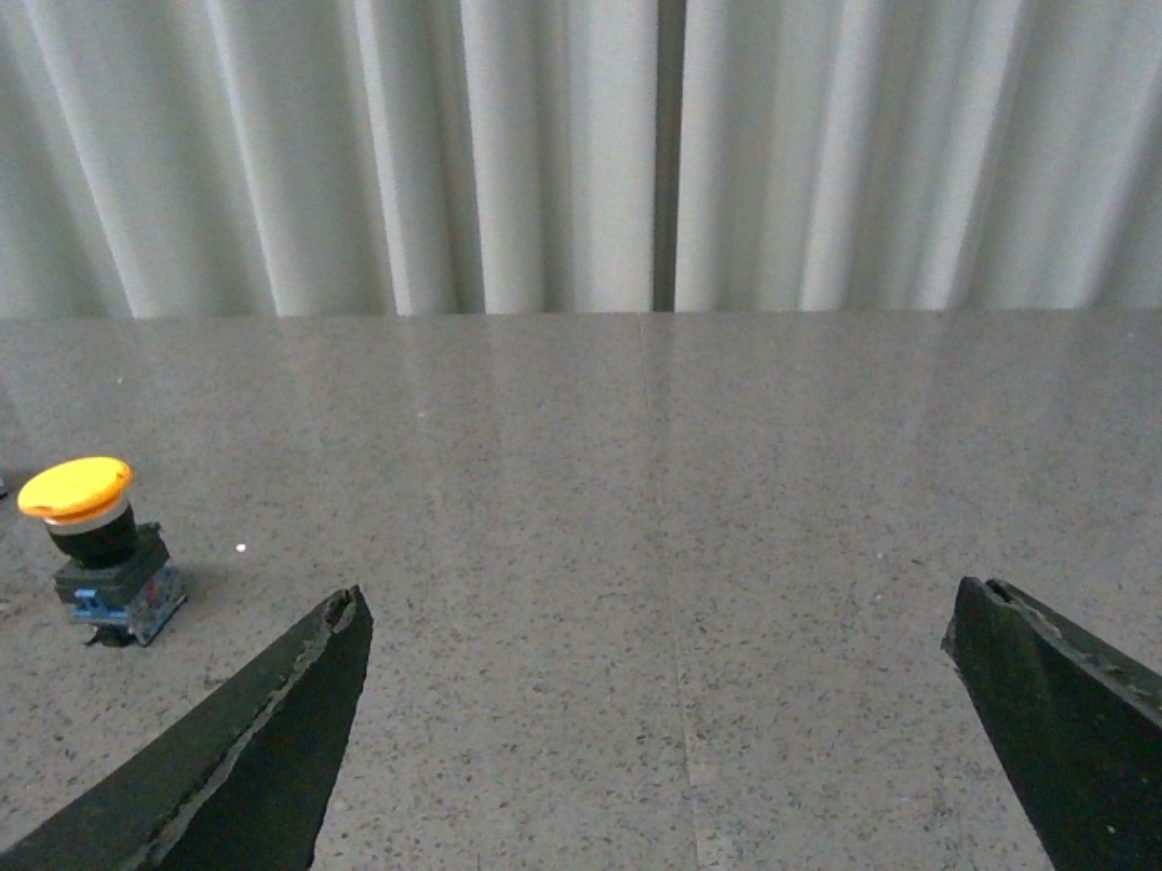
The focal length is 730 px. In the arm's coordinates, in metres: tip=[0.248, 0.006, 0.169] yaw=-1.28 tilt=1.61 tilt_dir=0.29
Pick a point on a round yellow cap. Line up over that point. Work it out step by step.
Round yellow cap: pixel (78, 489)
Where the gripper would land: below the image
Offset right in the image ≈ -0.208 m
Offset up in the image ≈ 0.162 m
Image right, in the arm's axes = (cos(yaw), sin(yaw)) = (cos(-1.28), sin(-1.28)) = (0.287, -0.958)
Image up, in the arm's axes = (-sin(yaw), cos(yaw)) = (0.958, 0.287)
Move = offset right × image right + offset up × image up = -0.208 × (0.287, -0.958) + 0.162 × (0.958, 0.287) = (0.096, 0.246) m
New position = tip + move = (0.248, 0.006) + (0.096, 0.246) = (0.344, 0.252) m
Length of the move = √(0.096² + 0.246²) = 0.264 m
Already lined up (within 0.02 m)? 0.264 ≥ 0.02, so no
